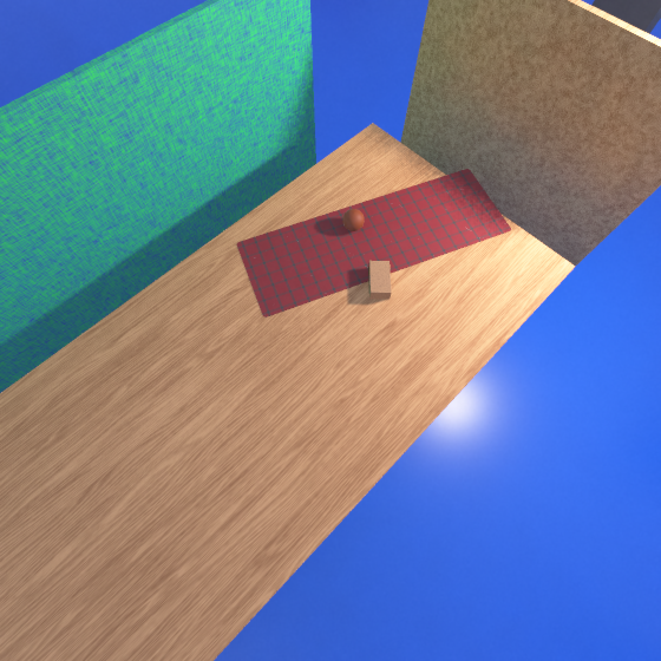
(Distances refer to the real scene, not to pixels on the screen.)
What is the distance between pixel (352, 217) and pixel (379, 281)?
19 cm.

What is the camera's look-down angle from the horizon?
67°.

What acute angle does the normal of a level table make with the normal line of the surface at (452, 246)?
1°.

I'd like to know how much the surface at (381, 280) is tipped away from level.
0°.

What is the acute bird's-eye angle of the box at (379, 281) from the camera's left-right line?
90°.

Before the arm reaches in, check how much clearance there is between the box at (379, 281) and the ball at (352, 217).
10 cm.

